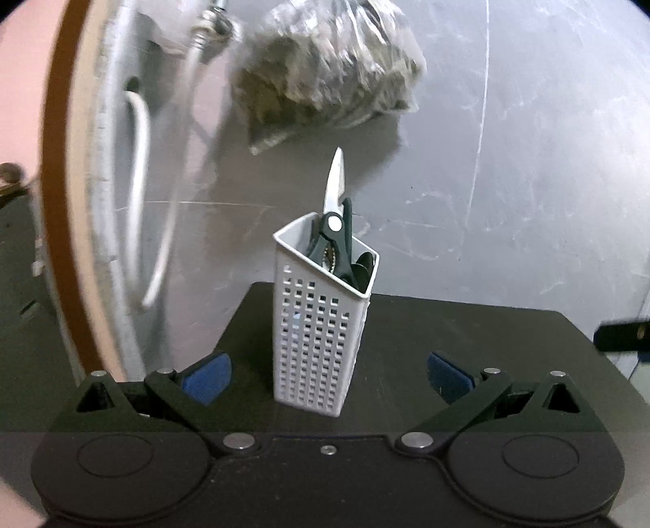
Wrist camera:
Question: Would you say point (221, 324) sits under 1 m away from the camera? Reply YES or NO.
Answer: YES

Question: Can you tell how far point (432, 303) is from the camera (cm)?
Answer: It's roughly 53.4 cm from the lens.

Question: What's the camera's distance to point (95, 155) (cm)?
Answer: It's about 34.2 cm away.

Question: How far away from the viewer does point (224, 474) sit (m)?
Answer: 0.046 m from the camera.

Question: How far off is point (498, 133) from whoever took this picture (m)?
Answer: Depth: 0.426 m.

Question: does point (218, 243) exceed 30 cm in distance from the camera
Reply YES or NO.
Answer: YES

